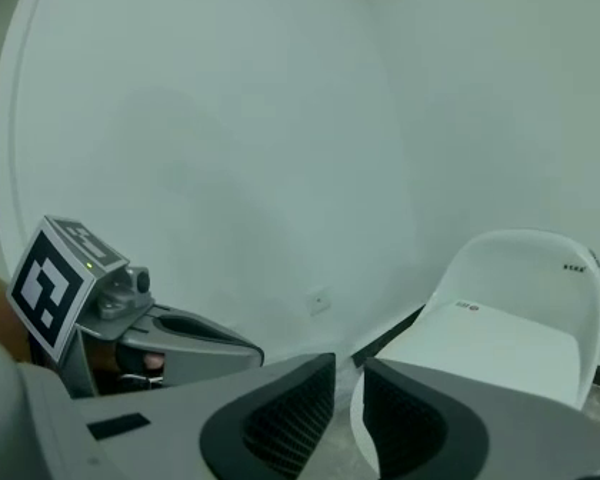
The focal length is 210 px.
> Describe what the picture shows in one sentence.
A gripper with black-padded jaws is in the foreground, with a second hand-held device bearing a black-and-white marker on the left and a white chair against pale walls on the right.
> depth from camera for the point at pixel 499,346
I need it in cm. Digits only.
24.1
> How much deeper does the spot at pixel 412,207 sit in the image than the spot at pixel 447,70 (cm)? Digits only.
33.1
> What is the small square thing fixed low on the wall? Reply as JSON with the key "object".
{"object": "wall socket"}
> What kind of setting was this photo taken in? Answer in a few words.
Indoors, in a room corner
